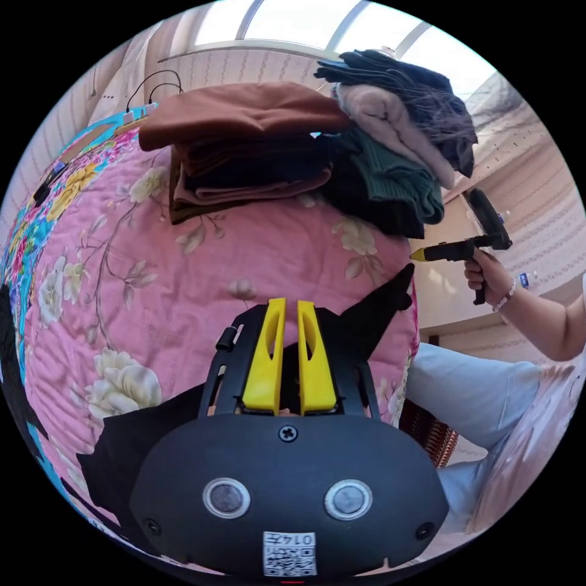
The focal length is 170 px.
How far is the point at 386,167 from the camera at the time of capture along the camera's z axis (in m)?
0.214

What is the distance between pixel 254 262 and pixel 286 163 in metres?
0.173

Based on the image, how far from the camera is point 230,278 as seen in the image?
0.231 metres

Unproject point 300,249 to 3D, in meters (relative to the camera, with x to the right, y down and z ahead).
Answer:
(0.005, -0.083, 0.276)

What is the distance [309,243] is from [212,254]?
0.517 feet

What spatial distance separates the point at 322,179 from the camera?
27.3cm

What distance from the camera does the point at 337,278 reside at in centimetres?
28.5

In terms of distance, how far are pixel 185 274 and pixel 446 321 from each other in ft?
5.441

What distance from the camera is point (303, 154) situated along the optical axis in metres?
0.226

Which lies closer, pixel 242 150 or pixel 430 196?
pixel 242 150

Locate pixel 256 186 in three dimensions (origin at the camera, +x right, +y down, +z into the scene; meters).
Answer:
(-0.068, -0.192, 0.252)

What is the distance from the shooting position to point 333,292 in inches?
10.71

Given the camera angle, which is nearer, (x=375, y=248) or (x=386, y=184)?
(x=386, y=184)

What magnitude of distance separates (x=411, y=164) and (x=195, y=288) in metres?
0.410

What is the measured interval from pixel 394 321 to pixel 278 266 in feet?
0.781

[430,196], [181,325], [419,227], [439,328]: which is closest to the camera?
[181,325]

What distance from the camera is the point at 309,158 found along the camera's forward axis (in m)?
0.232

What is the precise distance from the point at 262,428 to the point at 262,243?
0.828 feet

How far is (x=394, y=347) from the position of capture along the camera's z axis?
28.5 cm

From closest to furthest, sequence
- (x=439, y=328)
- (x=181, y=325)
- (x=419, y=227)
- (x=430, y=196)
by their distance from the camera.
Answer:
1. (x=181, y=325)
2. (x=430, y=196)
3. (x=419, y=227)
4. (x=439, y=328)

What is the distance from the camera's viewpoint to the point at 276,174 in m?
0.235

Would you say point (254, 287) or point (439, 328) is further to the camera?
point (439, 328)

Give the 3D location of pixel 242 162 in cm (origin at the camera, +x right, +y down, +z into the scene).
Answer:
(-8.6, -21.5, 21.2)
